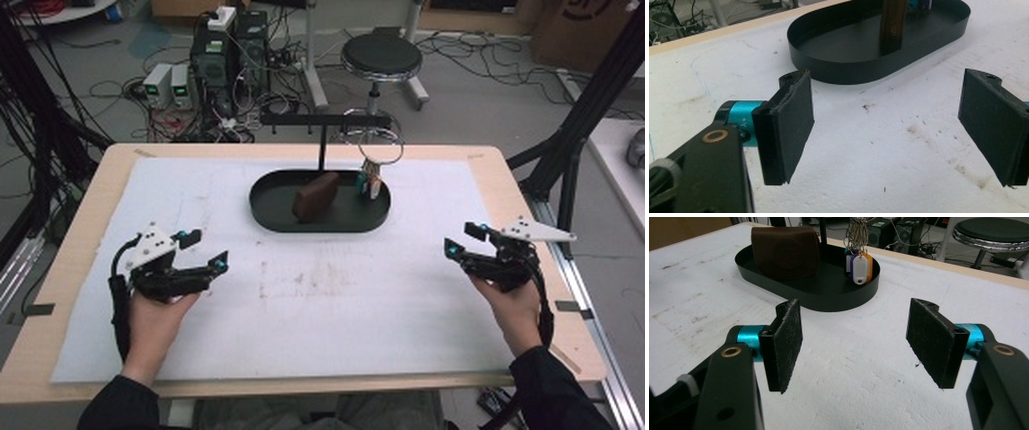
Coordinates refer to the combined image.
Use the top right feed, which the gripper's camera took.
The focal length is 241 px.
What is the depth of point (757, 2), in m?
2.108
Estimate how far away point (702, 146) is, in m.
0.063
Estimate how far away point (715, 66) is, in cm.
29.4
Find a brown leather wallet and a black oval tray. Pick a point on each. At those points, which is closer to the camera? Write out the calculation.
Brown leather wallet: at (893, 11), depth ≈ 27.2 cm
Black oval tray: at (813, 50), depth ≈ 32.4 cm
Depths: 27.2 < 32.4
Closer: brown leather wallet
